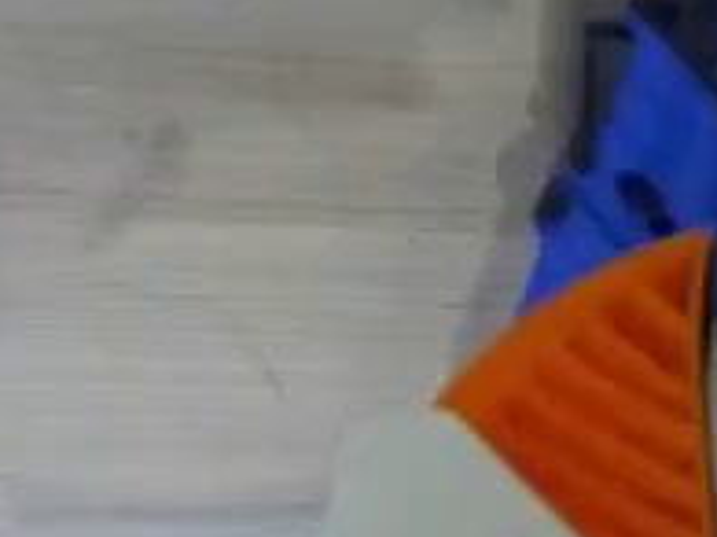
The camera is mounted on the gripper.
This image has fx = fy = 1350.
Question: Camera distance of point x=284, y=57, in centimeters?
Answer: about 34.1 cm

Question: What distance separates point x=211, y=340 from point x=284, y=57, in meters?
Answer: about 0.079 m

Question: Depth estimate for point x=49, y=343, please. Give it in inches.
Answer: about 14.8 in

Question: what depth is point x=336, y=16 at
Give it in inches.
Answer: about 13.2 in

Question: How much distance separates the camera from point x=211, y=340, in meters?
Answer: about 0.372 m

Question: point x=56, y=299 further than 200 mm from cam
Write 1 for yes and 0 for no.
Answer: 1

